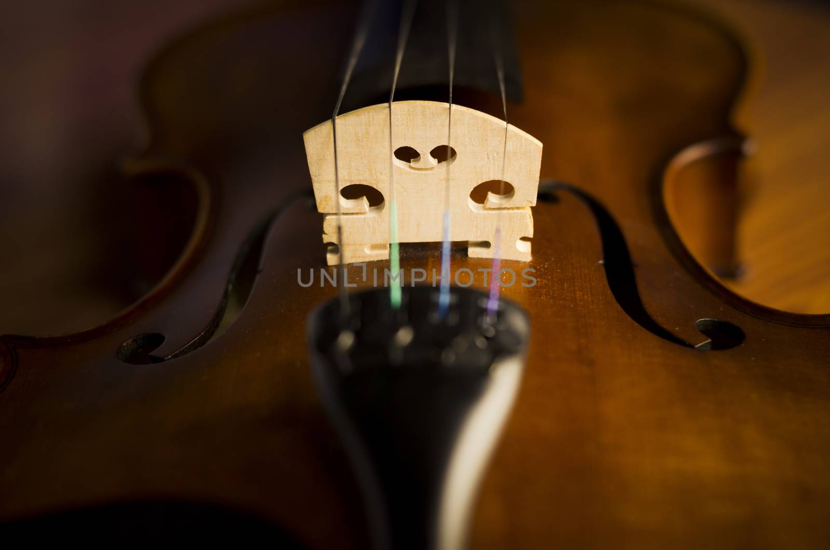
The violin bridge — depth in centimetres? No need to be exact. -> 19 cm
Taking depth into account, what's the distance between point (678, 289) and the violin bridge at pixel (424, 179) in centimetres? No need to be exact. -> 5 cm
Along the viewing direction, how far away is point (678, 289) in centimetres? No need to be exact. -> 20 cm
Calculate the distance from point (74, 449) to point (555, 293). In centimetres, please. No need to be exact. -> 9 cm
